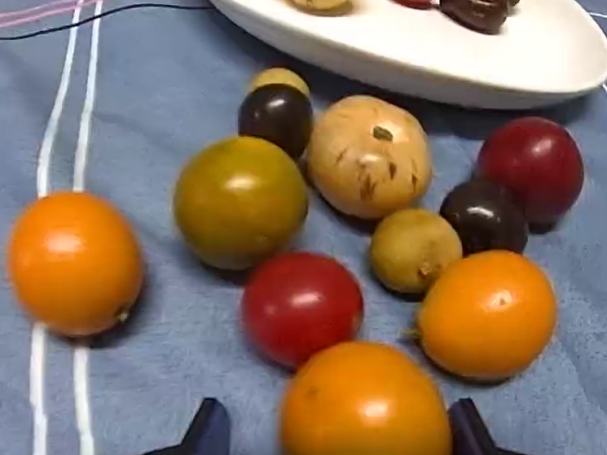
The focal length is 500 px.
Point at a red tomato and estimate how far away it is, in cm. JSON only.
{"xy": [301, 304], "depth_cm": 12.1}
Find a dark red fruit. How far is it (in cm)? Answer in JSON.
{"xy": [532, 154], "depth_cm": 16.3}
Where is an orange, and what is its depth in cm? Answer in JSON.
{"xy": [75, 272], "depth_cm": 10.9}
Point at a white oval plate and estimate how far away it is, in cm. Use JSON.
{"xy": [550, 51], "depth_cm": 27.1}
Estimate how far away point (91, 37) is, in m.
0.21
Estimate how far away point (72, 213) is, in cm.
11.3
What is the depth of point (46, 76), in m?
0.19
